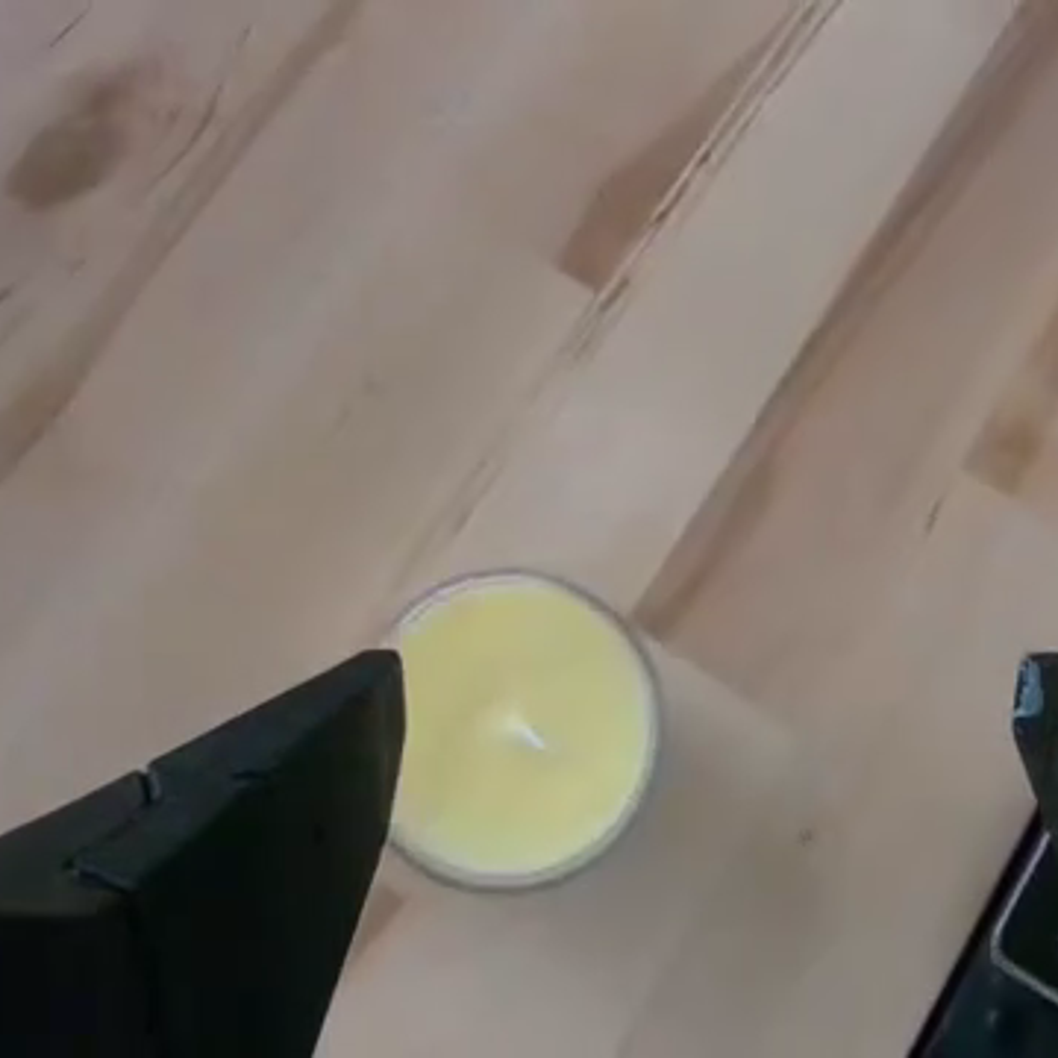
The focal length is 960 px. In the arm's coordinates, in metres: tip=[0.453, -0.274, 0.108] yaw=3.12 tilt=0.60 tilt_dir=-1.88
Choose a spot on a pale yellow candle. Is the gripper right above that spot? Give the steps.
Pale yellow candle: at (533, 706)
Where the gripper would land: (622, 717)
Offset right in the picture: about -0.015 m
Offset up in the picture: about 0.002 m
Picture right, in the arm's axes = (cos(yaw), sin(yaw)) = (cos(3.12), sin(3.12)) = (-1.000, 0.022)
Picture up, in the arm's axes = (-sin(yaw), cos(yaw)) = (-0.022, -1.000)
Move = offset right * picture right + offset up * picture up = -0.015 * (-1.000, 0.022) + 0.002 * (-0.022, -1.000) = (0.015, -0.002) m
Goal = tip + move = (0.453, -0.274) + (0.015, -0.002) = (0.468, -0.276) m
Length of the move = sqrt(0.015^2 + (-0.002)^2) = 0.015 m
Lined up (within 0.02 m)? 0.015 < 0.02, so yes
